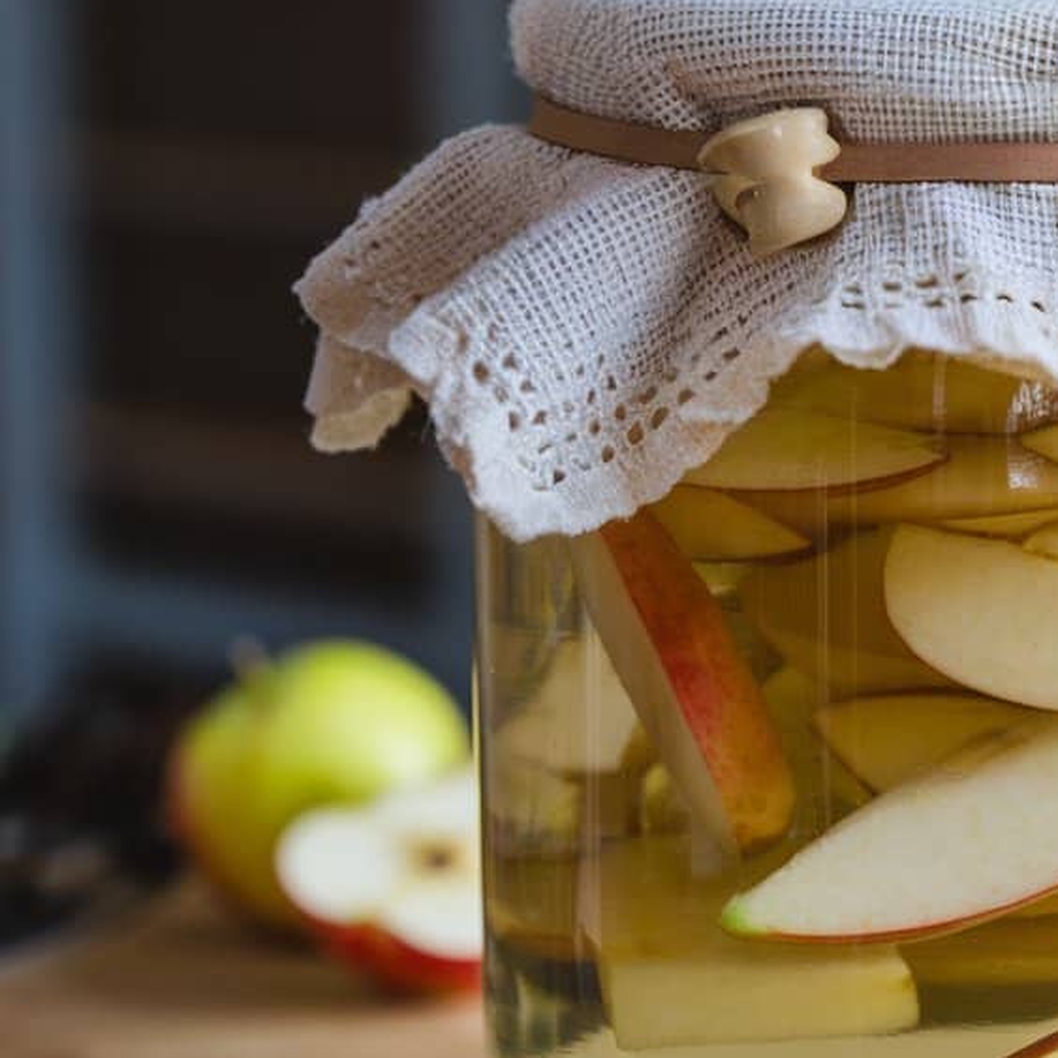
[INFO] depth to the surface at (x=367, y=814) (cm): 80.4
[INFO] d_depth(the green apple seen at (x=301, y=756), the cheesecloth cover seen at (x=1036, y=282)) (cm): 26.6
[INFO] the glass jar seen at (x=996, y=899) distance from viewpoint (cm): 57.2
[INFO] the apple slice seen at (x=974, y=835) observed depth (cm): 57.2
